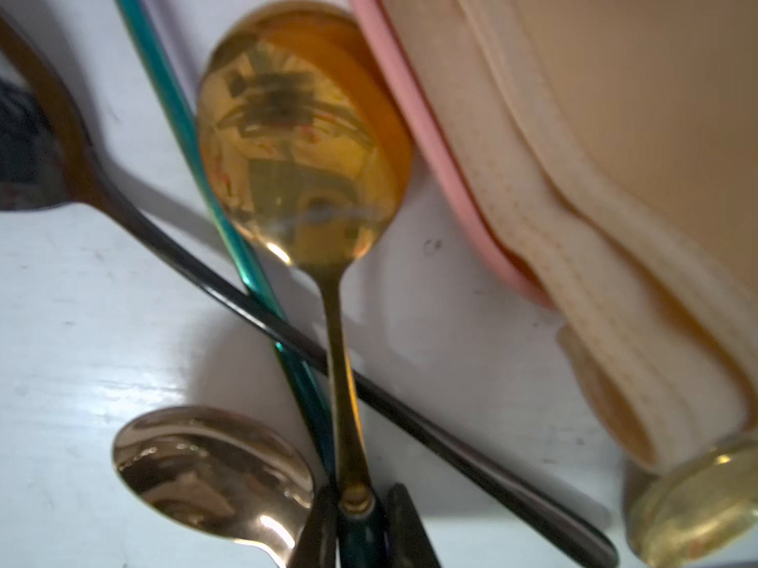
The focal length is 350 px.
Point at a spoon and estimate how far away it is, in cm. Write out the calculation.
Position in the image: (201, 460)
Edge pixels: (213, 534), (292, 449)
Size in pixels = sqrt((292 - 213)^2 + (534 - 449)^2) = 116 px
Physical size: about 2.9 cm
Depth = focal length * physical size / size in pixels = 350 * 2.9 / 116 = 8.8 cm
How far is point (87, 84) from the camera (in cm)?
6.5
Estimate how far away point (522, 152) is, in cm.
6.1
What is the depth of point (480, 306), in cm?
8.1
